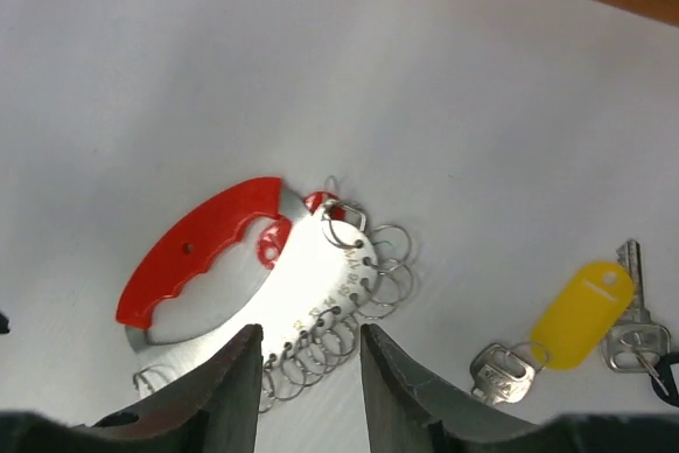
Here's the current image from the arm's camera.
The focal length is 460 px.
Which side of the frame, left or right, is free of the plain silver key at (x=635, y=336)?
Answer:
left
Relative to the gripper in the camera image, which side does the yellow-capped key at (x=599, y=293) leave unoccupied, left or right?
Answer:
left
